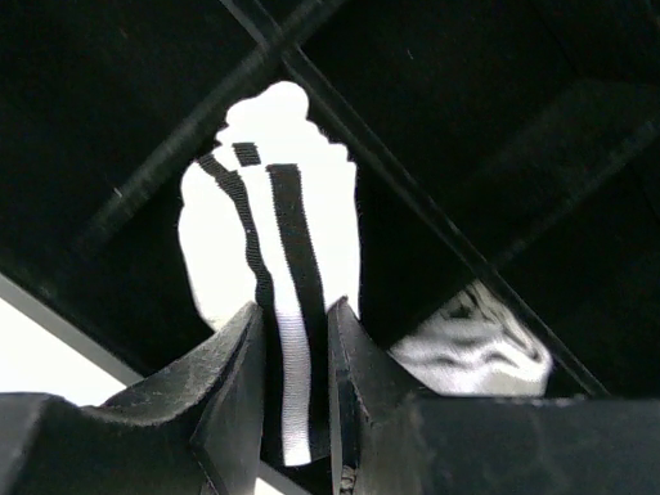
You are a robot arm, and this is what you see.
The point at (14, 225) sits 119 mm from the camera.
For the white sock @ (268, 220) versus the point at (645, 70), closer to the camera is the white sock @ (268, 220).
Of the two, the point at (637, 208) and the point at (255, 82), the farther is the point at (637, 208).
The distance between the lens and the point at (120, 360) is 121 mm.
Going straight from the white sock @ (268, 220) to the point at (40, 163) covers 86 mm.
Relative to the camera, the point at (40, 163) sits at a depth of 151 mm.
Seen from the camera, the point at (85, 10) lies at a depth of 154 mm.
